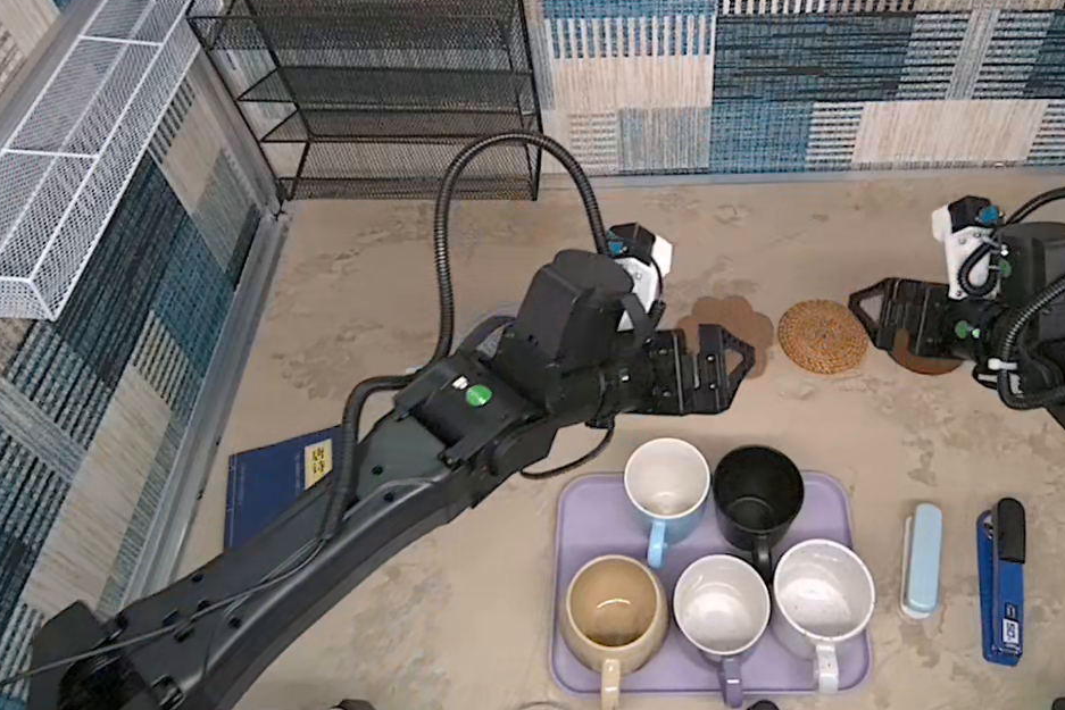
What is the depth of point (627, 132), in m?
1.21
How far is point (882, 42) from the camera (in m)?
1.10
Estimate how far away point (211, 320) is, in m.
1.11
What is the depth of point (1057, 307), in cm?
65.3
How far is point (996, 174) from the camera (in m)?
1.26
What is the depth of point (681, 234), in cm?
116.8
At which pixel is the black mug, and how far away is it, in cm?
(758, 489), 87.2 cm
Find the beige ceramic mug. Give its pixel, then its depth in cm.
(616, 608), 85.0 cm
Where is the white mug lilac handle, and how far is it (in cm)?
(722, 602), 83.6 cm
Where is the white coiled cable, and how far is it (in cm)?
(525, 708), 78.8 cm
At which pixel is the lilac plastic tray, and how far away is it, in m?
(663, 583), 0.797 m
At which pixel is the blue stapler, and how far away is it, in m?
(1003, 592), 0.855 m
